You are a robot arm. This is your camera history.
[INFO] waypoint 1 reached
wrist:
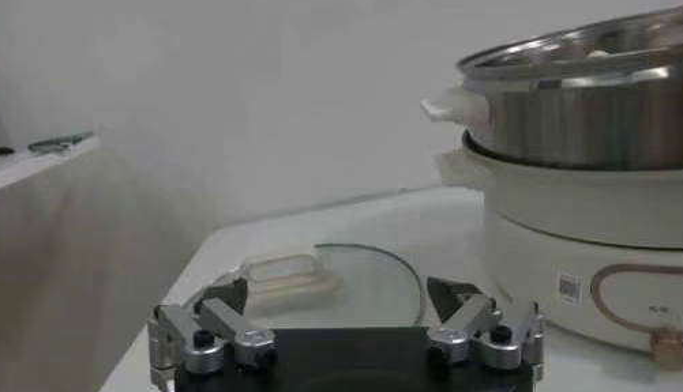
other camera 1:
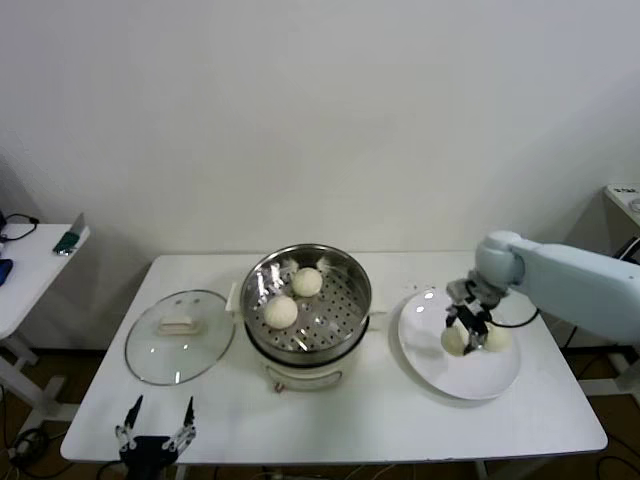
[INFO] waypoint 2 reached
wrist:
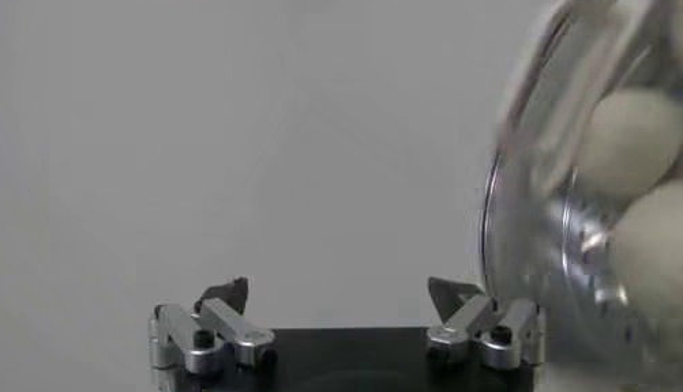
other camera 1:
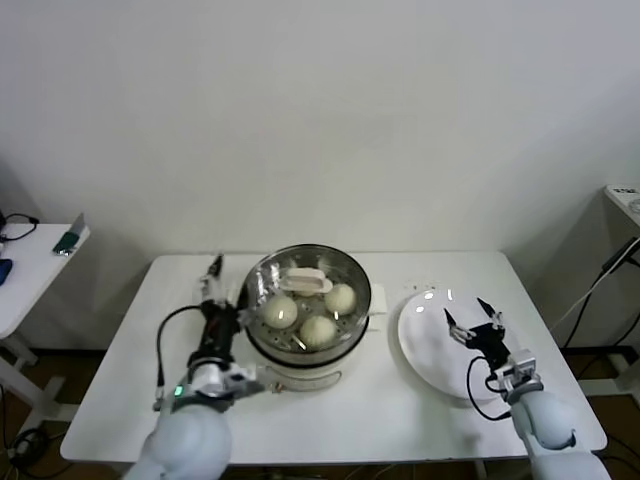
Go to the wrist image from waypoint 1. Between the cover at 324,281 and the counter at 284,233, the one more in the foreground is the cover.
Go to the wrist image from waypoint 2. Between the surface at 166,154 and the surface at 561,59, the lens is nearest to the surface at 561,59.
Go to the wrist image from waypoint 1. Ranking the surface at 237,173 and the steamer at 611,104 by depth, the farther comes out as the surface at 237,173.
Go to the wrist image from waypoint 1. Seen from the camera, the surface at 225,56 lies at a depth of 698 mm.
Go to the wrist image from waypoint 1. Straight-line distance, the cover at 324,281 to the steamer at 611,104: 301 mm.
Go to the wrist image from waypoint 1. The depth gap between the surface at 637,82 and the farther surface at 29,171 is 235 mm.
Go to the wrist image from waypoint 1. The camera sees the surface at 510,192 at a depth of 364 mm.
